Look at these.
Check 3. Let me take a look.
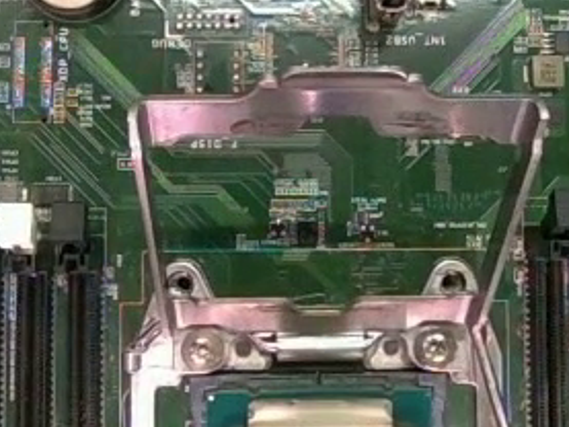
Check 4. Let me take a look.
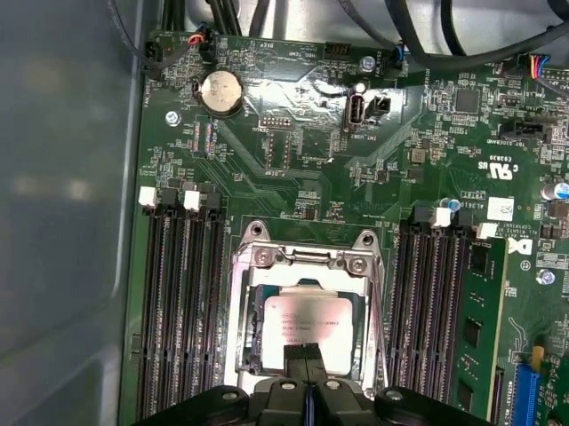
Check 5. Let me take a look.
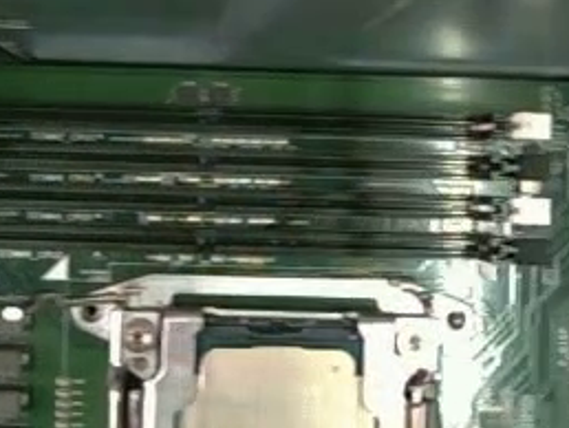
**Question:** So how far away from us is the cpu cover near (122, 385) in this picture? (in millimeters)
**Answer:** around 219mm

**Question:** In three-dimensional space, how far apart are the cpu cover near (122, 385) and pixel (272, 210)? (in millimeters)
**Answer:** around 58mm

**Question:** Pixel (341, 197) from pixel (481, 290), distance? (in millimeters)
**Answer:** around 44mm

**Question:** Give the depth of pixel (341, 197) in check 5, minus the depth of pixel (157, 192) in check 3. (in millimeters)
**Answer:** 60mm

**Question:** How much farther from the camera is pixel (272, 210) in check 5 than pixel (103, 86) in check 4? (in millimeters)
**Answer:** 82mm

